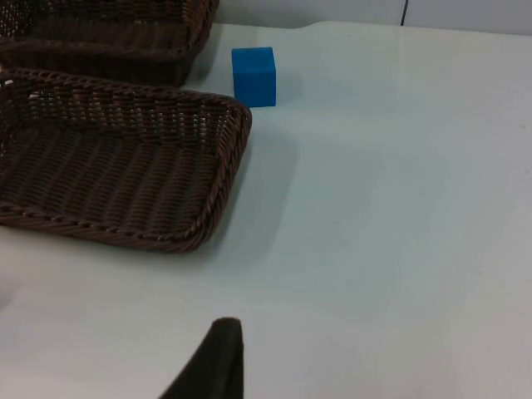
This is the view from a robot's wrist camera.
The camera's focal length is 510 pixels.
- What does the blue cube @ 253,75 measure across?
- 4.9 centimetres
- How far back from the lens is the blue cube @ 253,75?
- 57.1 centimetres
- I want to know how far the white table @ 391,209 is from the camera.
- 50.2 centimetres
